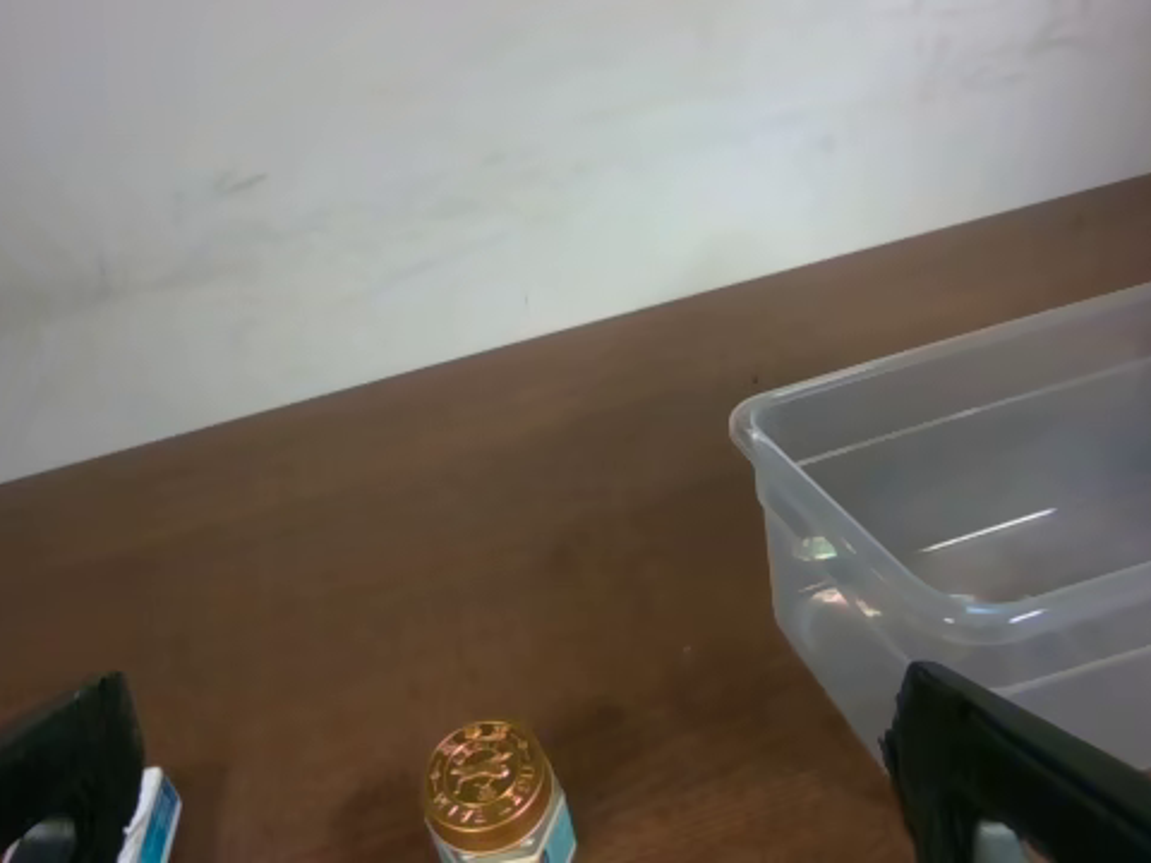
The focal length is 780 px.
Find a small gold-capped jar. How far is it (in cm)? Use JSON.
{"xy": [497, 811], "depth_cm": 21.7}
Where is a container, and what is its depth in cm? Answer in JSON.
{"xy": [1025, 478], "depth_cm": 33.8}
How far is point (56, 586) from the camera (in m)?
0.45
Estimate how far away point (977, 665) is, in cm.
20.9
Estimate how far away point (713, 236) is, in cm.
63.4
